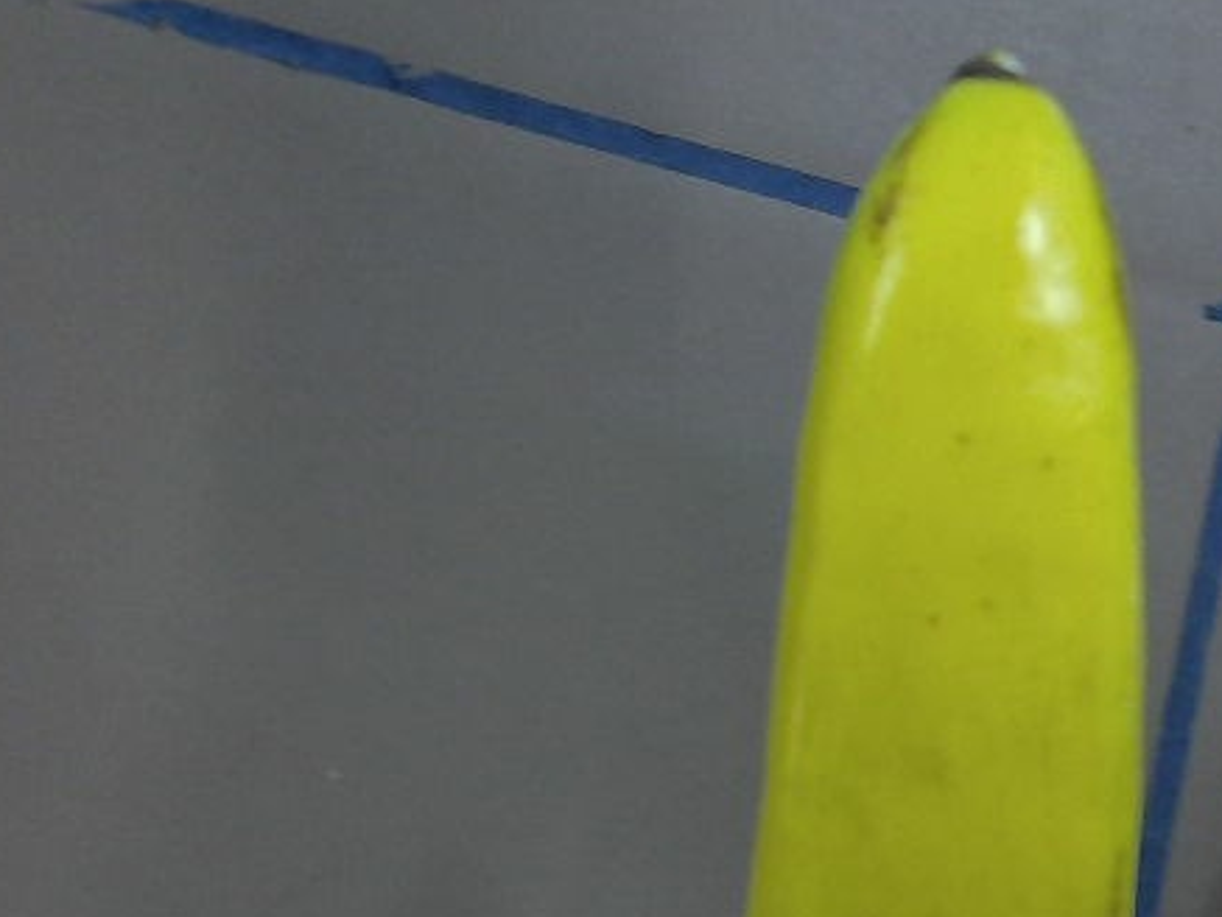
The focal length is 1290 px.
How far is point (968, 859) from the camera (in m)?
0.107
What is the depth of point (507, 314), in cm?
37.5
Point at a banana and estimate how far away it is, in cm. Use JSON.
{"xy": [952, 773], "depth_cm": 10.7}
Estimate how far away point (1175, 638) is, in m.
0.387
